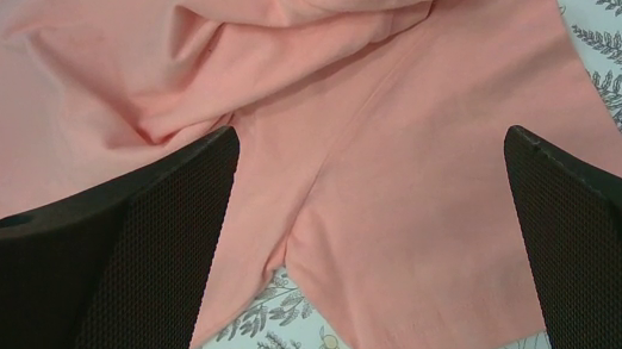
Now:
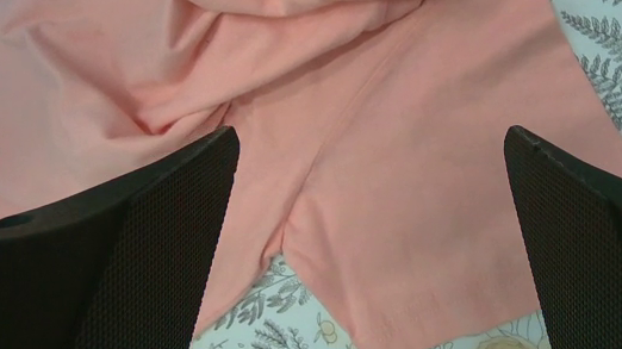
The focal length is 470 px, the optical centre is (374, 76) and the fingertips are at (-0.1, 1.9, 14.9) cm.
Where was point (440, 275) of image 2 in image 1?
[446, 292]
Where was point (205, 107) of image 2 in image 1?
[207, 118]
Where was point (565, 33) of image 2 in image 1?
[576, 48]
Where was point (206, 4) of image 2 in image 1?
[208, 13]
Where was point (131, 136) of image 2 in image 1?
[133, 146]
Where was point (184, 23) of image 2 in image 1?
[185, 32]
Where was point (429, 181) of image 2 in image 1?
[435, 196]
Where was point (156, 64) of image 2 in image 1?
[158, 73]
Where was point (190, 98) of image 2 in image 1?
[191, 108]
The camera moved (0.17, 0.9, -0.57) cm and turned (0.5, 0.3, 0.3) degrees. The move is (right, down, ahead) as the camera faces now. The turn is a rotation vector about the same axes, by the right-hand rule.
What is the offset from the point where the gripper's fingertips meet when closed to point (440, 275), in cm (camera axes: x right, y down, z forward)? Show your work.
In image 1: (446, 292)
Lens distortion: small
Without the rotation = (446, 292) rotated by (-0.5, -0.3, -0.3) degrees = (445, 296)
Shift in y = 296 - 275 = 21 px
Pixels from centre = 296 - 76 = 220 px
Depth = (focal length * move down - pixels from centre * move ahead) / shift = (470 * 0.9 - 220 * (-0.57)) / 21 = (423 - (-125.4)) / 21 = 548.4 / 21 = 26.1 cm
Right of the camera = (x - centre x) * depth / focal length = (440 - 374) * 26.1 / 470 = 3.7 cm
Down from the camera = (y - centre y) * depth / focal length = (275 - 76) * 26.1 / 470 = 11.1 cm
From the fingertips = (right, down, depth) - fingertips = (3.7, 11.1, 26.1) - (-0.1, 1.9, 14.9) = (3.8, 9.2, 11.2) cm
Between the fingers? no
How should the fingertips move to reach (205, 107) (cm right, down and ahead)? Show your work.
In image 1: (207, 118)
Lens distortion: small
Without the rotation = (207, 118) rotated by (-0.5, -0.3, -0.3) degrees = (204, 123)
Shift in y = 123 - 107 = 16 px
Pixels from centre = 123 - 76 = 47 px
Depth = (focal length * move down - pixels from centre * move ahead) / shift = (470 * 0.9 - 47 * (-0.57)) / 16 = (423 - (-26.79)) / 16 = 449.79 / 16 = 28.1 cm
Right of the camera = (x - centre x) * depth / focal length = (205 - 374) * 28.1 / 470 = -10.1 cm
Down from the camera = (y - centre y) * depth / focal length = (107 - 76) * 28.1 / 470 = 1.9 cm
From the fingertips = (right, down, depth) - fingertips = (-10.1, 1.9, 28.1) - (-0.1, 1.9, 14.9) = (-10.0, 0.0, 13.2) cm
Between the fingers? no
